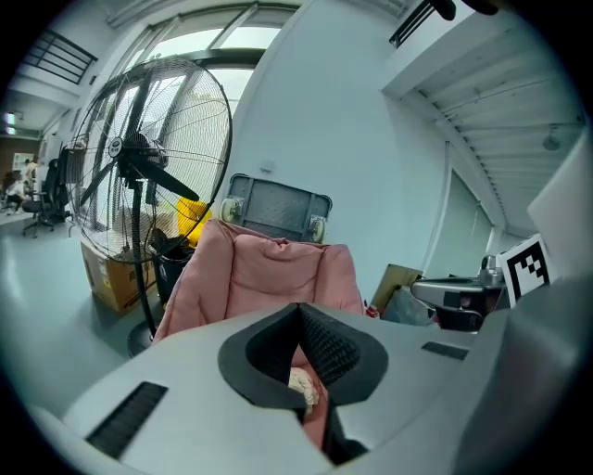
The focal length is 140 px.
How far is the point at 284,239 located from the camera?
618 mm

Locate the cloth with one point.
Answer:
[305,385]

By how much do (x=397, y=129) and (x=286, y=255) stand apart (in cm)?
165.0

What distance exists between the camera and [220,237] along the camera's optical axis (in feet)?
1.618

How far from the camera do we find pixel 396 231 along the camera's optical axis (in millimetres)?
1262

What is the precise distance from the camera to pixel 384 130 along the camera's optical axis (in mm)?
1034

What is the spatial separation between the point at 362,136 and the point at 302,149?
1.905 ft

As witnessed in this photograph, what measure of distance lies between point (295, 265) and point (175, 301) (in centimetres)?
43.4

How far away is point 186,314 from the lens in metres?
0.308

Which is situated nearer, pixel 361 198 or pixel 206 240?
pixel 206 240

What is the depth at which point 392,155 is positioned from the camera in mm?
1093

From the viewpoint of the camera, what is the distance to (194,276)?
0.378 m

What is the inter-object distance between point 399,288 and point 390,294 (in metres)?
0.133

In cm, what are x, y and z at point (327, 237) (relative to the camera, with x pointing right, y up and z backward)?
(26.3, -0.4, -118.7)

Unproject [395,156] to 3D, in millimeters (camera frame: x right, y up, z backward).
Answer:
(961, 786, -1098)

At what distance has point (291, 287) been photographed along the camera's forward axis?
1.827 ft

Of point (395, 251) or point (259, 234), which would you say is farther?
point (395, 251)

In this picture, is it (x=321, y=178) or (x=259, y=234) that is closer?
(x=259, y=234)
